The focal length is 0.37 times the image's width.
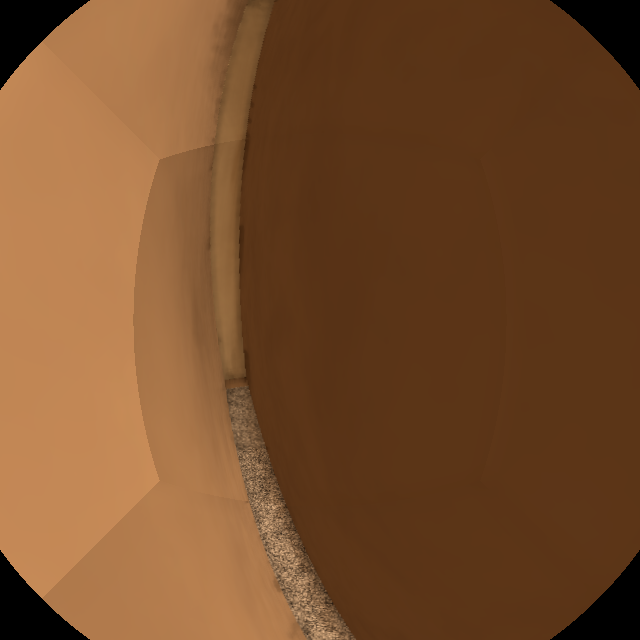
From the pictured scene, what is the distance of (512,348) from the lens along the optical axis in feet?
0.323

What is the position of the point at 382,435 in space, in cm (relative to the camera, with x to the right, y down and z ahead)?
(6.4, 11.9, 21.9)

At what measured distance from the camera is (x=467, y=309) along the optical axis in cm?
12.6

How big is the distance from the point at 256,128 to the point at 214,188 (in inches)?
24.31

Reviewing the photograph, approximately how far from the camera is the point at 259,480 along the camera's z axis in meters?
1.177

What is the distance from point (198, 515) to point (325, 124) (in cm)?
49.1

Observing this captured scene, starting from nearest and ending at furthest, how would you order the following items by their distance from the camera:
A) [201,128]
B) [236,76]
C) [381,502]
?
[381,502], [201,128], [236,76]

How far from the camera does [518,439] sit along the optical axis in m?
0.090

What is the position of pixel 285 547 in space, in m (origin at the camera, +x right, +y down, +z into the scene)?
(-0.178, 1.174, 0.816)

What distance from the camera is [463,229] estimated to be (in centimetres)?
12.0

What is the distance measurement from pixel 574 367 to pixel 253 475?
5.124 feet

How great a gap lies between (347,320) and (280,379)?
0.429 m

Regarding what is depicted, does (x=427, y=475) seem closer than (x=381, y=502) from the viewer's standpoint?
Yes

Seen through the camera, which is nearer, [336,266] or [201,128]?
[336,266]

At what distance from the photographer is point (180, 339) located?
294 mm

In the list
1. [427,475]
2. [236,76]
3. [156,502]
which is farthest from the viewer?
[236,76]

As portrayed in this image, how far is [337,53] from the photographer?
0.602 feet

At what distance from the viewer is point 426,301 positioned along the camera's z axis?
15.8 centimetres

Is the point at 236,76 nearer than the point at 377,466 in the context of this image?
No

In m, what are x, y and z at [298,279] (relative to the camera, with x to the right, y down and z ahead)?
(-0.038, -0.071, 0.410)

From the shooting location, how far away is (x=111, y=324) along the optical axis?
0.310 feet

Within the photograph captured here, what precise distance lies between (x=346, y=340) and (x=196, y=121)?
521mm

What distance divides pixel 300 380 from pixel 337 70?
1.764ft
